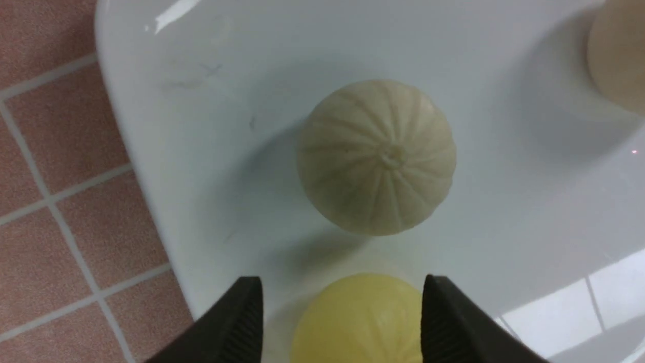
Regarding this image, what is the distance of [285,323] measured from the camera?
17.7 centimetres

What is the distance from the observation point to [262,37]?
6.53 inches

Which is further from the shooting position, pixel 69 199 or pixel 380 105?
pixel 69 199

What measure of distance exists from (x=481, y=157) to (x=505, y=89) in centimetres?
2.7

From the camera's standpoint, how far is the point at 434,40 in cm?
17.2

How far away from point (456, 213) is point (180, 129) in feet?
0.351

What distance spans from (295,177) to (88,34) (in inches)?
3.51

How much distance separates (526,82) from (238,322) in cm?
14.3

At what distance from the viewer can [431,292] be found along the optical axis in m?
0.106

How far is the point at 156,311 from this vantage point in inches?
7.00

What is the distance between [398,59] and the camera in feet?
0.564

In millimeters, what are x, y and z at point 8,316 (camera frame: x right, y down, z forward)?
(-117, 50, 173)

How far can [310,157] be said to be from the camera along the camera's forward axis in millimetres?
146

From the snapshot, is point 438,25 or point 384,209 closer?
point 384,209

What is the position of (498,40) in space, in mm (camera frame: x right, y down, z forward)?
(66, -53, 175)

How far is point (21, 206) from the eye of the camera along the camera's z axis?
170mm

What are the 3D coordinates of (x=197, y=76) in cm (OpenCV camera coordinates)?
(-4.3, -3.7, 16.2)

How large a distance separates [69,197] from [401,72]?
0.427 ft

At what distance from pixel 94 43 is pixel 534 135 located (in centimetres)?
16.7

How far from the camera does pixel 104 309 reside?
6.94 inches

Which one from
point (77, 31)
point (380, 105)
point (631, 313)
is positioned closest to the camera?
point (380, 105)

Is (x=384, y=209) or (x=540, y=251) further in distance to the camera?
(x=540, y=251)

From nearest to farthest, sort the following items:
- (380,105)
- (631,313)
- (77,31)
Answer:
(380,105)
(77,31)
(631,313)
